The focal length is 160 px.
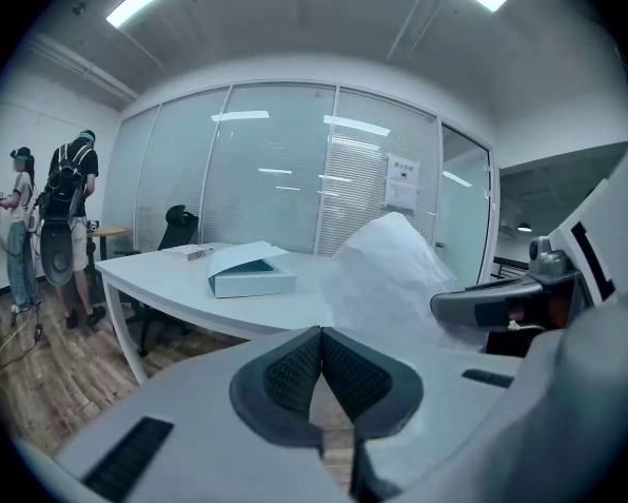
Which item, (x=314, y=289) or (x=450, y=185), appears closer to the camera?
(x=314, y=289)

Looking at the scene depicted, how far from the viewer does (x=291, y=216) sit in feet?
4.193

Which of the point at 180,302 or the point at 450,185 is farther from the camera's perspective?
the point at 450,185

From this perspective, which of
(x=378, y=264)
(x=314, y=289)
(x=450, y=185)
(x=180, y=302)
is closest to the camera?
(x=378, y=264)

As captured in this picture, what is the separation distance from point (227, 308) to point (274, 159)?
4.147 ft

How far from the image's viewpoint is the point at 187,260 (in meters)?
0.626

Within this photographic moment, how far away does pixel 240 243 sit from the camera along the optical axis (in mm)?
1308

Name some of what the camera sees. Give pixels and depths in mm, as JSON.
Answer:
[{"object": "binder", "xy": [248, 273], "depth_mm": 435}]

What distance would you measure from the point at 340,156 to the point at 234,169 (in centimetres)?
92.6

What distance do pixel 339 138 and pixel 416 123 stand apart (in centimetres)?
85.4

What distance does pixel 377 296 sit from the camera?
7.09 inches

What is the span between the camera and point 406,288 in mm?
163

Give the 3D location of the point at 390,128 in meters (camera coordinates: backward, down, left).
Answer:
(-1.170, -1.151, -0.705)

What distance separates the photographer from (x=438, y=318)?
0.126 m

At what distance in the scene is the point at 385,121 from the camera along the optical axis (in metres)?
1.162

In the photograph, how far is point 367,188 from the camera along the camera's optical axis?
4.096ft

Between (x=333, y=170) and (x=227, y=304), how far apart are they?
4.078 ft

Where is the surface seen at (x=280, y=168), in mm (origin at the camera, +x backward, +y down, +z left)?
(-1225, -694, 279)
